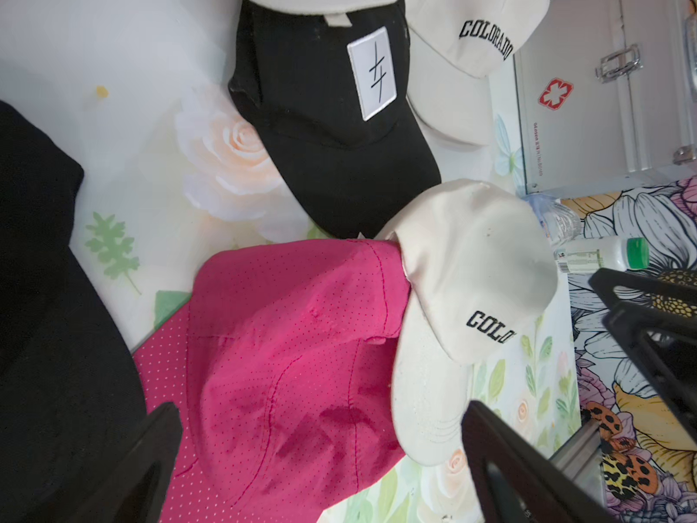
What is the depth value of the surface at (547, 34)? 0.436 metres
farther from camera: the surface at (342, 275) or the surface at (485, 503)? the surface at (342, 275)
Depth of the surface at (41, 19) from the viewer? 0.143 metres
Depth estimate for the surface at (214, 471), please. 0.166 metres
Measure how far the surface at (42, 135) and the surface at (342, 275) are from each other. 0.167 metres
